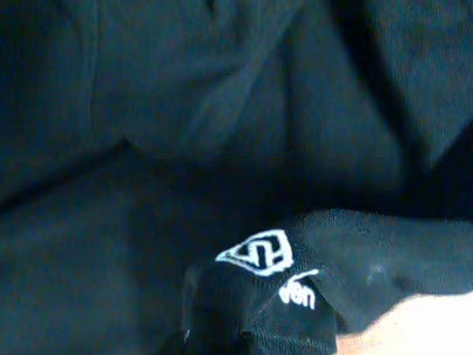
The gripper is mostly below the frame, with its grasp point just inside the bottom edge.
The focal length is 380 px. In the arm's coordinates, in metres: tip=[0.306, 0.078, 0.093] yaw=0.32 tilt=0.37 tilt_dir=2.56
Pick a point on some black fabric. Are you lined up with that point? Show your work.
Black fabric: at (15, 176)
Spot straight below the gripper: (258, 253)
Offset right in the image ≈ -0.134 m
Offset up in the image ≈ 0.036 m
Image right, in the arm's axes = (cos(yaw), sin(yaw)) = (cos(0.32), sin(0.32)) = (0.949, 0.315)
Image up, in the arm's axes = (-sin(yaw), cos(yaw)) = (-0.315, 0.949)
Move = offset right × image right + offset up × image up = -0.134 × (0.949, 0.315) + 0.036 × (-0.315, 0.949) = (-0.139, -0.008) m
Target = tip + move = (0.306, 0.078) + (-0.139, -0.008) = (0.167, 0.070) m
Length of the move = √((-0.139)² + (-0.008)²) = 0.139 m
Lined up (within 0.02 m)? 0.139 ≥ 0.02, so no
